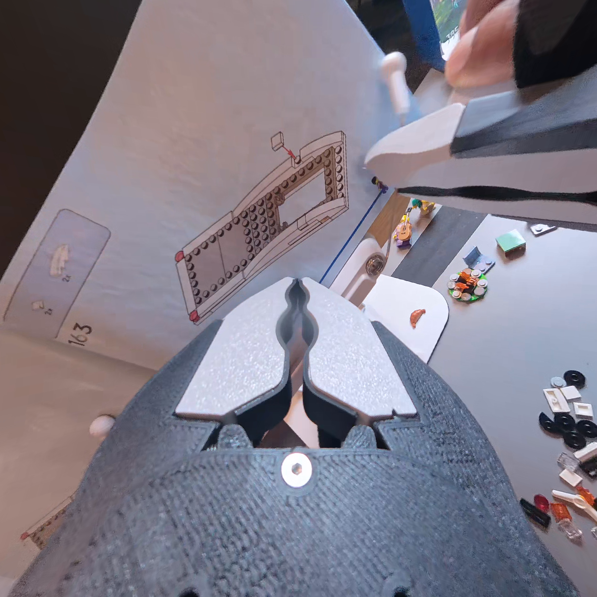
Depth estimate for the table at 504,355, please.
215 millimeters.
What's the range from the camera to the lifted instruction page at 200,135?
98 millimeters from the camera.
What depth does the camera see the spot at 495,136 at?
Its depth is about 63 millimeters.
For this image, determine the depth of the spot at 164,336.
About 118 millimeters from the camera.
